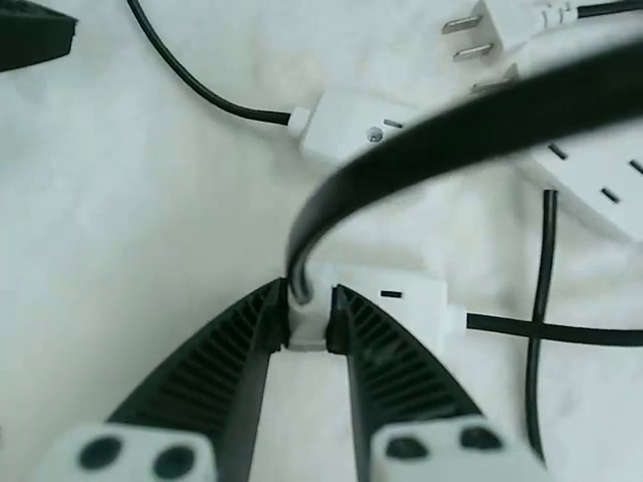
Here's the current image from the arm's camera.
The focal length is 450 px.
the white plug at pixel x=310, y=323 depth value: 0.126 metres.
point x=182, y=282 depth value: 0.177 metres.
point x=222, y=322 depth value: 0.111 metres.
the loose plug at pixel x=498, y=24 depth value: 0.186 metres.
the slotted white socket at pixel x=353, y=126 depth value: 0.179 metres.
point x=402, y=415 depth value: 0.085 metres.
